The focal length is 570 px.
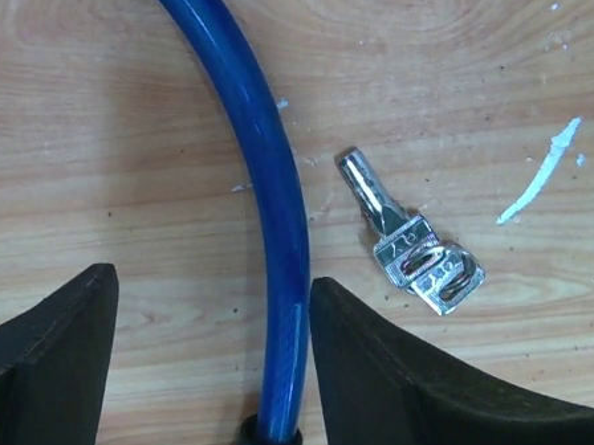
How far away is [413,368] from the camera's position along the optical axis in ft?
0.29

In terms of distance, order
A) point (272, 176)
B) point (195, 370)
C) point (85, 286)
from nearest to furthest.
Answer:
1. point (85, 286)
2. point (272, 176)
3. point (195, 370)

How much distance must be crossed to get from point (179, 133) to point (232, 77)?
0.079 feet

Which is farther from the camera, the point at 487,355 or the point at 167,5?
the point at 487,355

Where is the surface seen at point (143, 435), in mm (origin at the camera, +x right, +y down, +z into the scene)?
(-51, 71, 185)

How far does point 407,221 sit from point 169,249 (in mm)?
67

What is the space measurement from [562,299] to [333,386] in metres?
0.09

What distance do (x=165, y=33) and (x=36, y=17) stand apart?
33mm

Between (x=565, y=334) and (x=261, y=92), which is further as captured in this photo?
(x=565, y=334)

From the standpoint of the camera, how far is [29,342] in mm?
89

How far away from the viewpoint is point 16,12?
0.13 metres

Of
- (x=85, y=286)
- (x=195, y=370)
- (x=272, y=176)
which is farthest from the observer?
(x=195, y=370)

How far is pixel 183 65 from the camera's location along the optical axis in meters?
0.14

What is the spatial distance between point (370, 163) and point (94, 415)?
95 mm

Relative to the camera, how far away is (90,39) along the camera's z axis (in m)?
0.14

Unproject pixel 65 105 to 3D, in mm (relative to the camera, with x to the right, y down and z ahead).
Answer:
(-61, -31, 144)

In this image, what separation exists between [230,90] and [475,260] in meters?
0.09

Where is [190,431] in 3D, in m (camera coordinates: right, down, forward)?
(-0.036, 0.069, 0.186)

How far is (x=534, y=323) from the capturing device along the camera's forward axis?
7.25 inches

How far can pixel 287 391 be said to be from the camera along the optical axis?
0.17 metres

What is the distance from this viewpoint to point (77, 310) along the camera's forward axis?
10.7 cm

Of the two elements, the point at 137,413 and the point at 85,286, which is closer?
the point at 85,286

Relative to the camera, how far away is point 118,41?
140 millimetres
